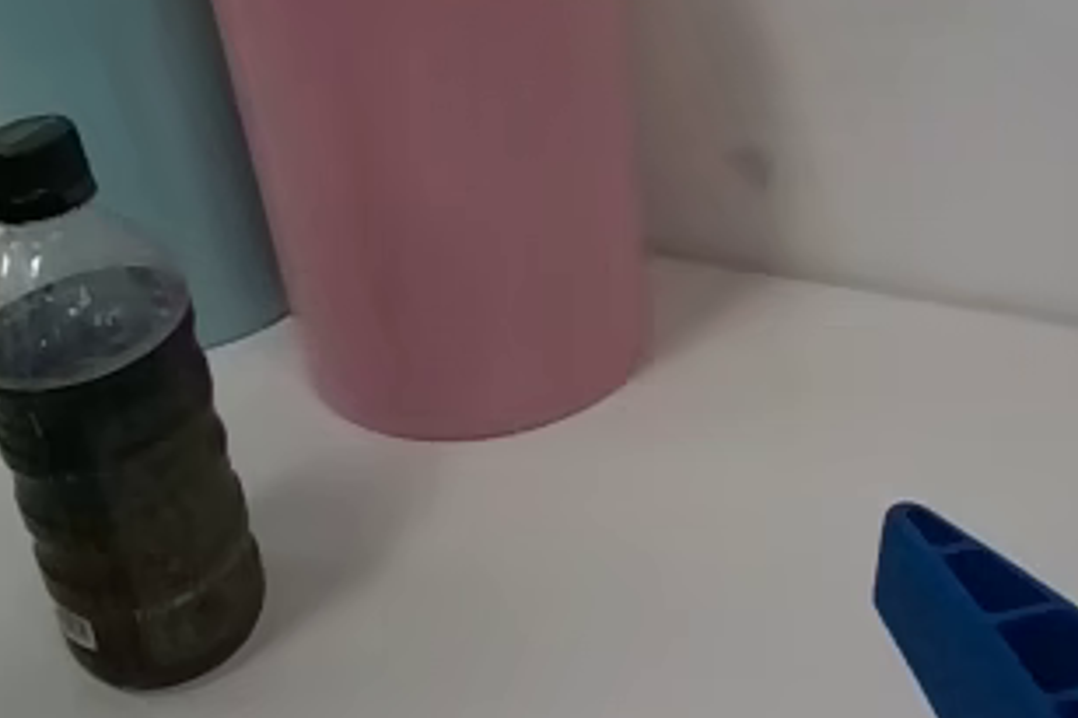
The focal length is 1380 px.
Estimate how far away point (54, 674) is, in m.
0.46
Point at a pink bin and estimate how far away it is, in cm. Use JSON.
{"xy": [425, 47], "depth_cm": 46.3}
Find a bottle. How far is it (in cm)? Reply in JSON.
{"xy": [96, 383], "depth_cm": 39.3}
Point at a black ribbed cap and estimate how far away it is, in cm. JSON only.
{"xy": [40, 166], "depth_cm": 38.7}
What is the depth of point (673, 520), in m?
0.47
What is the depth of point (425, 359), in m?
0.52
